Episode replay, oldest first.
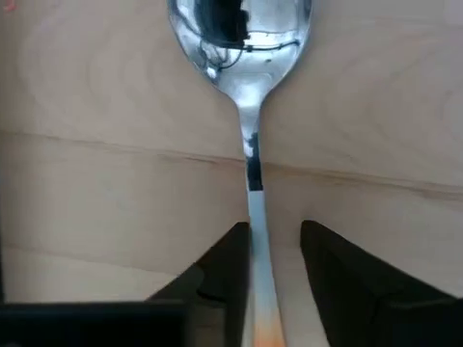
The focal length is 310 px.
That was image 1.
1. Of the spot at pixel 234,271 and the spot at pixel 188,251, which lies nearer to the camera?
spot at pixel 234,271
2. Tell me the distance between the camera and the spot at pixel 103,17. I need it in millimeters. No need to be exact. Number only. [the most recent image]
97
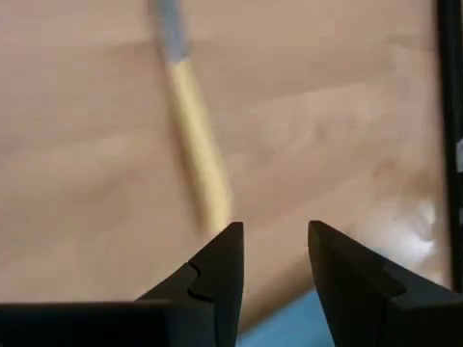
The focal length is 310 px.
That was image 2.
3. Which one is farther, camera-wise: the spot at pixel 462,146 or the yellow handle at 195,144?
spot at pixel 462,146
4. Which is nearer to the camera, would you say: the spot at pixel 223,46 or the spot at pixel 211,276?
spot at pixel 211,276
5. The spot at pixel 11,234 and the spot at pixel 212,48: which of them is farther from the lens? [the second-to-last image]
spot at pixel 11,234
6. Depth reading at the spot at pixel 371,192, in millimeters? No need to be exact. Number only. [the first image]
93
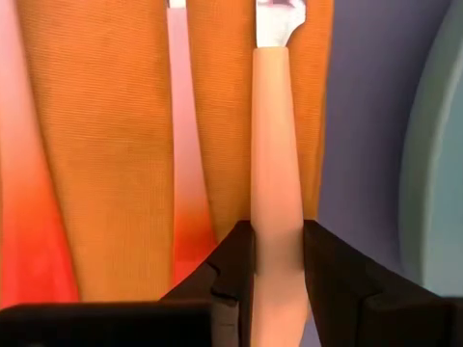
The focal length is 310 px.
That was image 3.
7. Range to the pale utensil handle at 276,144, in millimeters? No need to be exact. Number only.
95
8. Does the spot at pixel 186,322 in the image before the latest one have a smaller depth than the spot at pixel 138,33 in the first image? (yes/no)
yes
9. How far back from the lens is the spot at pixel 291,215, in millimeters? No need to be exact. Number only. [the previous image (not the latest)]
267
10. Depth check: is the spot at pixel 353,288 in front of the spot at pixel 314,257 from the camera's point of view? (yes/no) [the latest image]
yes
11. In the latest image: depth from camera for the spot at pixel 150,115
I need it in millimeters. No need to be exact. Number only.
98
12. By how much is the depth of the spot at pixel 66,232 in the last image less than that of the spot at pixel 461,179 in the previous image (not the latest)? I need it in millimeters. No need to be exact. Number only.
389
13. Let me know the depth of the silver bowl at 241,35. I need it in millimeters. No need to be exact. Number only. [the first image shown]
82
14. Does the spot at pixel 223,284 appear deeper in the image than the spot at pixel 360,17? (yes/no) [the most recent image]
no
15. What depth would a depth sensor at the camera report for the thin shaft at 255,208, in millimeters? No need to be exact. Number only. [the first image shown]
97
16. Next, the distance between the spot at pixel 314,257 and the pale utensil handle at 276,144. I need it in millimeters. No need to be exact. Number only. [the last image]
34
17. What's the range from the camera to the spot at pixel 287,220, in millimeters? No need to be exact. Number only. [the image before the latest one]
264
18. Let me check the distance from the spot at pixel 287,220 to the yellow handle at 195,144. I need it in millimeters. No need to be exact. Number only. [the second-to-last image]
109
